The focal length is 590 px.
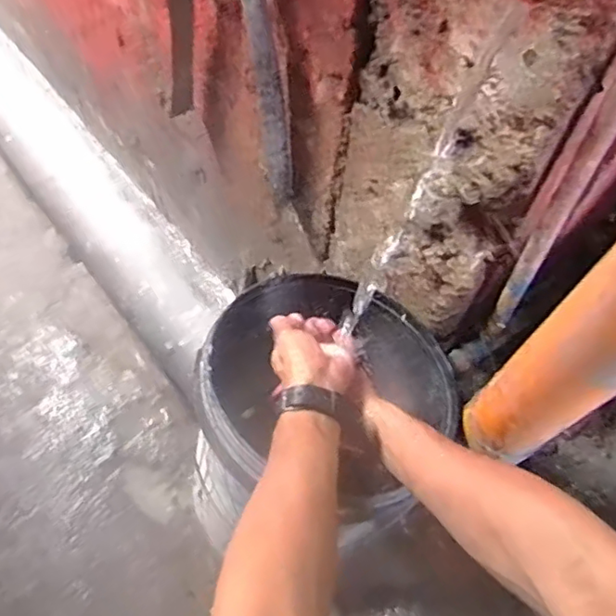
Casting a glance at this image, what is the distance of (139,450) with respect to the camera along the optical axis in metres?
0.90

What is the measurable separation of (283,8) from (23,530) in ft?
2.52

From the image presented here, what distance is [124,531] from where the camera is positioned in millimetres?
840

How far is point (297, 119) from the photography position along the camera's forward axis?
2.561 feet

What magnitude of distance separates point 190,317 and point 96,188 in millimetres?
535

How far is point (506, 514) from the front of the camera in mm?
431

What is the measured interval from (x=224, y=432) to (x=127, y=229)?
42.05 inches

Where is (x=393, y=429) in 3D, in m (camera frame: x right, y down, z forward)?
(0.079, 0.113, 0.542)

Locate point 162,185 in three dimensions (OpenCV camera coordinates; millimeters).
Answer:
(-348, -295, 1406)

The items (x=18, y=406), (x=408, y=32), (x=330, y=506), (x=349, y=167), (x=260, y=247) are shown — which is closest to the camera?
(x=330, y=506)

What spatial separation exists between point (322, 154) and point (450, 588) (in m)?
0.60

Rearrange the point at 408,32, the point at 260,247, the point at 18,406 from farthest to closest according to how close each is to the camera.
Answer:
the point at 260,247 > the point at 18,406 > the point at 408,32

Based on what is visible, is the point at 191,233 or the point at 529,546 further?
the point at 191,233

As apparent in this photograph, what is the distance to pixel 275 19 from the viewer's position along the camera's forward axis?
0.69 meters

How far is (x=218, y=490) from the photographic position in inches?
27.61

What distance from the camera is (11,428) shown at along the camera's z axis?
0.91 meters

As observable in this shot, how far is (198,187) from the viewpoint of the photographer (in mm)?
1253

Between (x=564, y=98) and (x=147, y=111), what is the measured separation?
988 mm

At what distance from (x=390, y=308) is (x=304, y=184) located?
0.24 meters

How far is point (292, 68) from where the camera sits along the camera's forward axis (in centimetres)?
72.5

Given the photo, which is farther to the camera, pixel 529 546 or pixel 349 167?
pixel 349 167

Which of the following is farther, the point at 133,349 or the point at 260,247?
the point at 260,247

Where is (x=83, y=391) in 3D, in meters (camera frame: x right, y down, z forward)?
(-0.365, 0.135, 0.951)
